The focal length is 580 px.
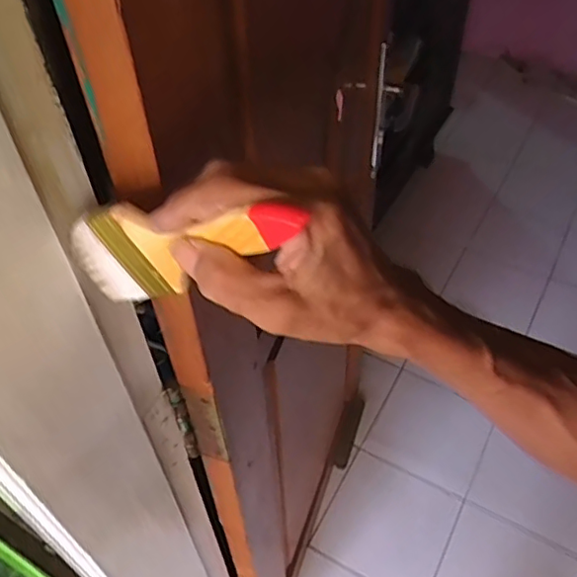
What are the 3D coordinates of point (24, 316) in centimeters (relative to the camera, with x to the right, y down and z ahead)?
(-14.4, 1.5, 31.3)

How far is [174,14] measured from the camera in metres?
0.310

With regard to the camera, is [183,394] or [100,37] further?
[183,394]

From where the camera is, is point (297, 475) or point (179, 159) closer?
point (179, 159)

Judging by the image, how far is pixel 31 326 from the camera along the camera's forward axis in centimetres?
32.0

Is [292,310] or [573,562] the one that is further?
[573,562]

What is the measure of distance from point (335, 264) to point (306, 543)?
4.237ft

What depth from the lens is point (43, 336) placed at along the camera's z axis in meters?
0.332

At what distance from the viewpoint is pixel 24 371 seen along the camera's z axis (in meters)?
0.329

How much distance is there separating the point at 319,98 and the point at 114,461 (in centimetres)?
71.2

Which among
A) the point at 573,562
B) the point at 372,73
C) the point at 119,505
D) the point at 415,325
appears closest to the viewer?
the point at 415,325

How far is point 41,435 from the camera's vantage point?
363mm

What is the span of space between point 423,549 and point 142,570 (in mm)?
1030

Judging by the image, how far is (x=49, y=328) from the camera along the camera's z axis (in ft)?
1.092

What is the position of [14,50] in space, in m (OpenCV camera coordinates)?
(-0.126, -0.109, 0.265)

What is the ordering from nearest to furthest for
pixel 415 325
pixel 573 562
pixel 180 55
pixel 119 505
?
pixel 415 325 → pixel 180 55 → pixel 119 505 → pixel 573 562

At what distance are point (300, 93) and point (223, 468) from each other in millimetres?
643

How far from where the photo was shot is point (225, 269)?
0.253 metres

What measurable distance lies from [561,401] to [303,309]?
176 millimetres

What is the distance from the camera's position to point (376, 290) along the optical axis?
0.918 ft

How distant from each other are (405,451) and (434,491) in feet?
0.438

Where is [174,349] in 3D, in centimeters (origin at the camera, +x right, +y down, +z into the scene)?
(-9.1, 4.9, 46.1)

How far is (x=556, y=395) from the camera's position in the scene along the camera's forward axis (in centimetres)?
33.3
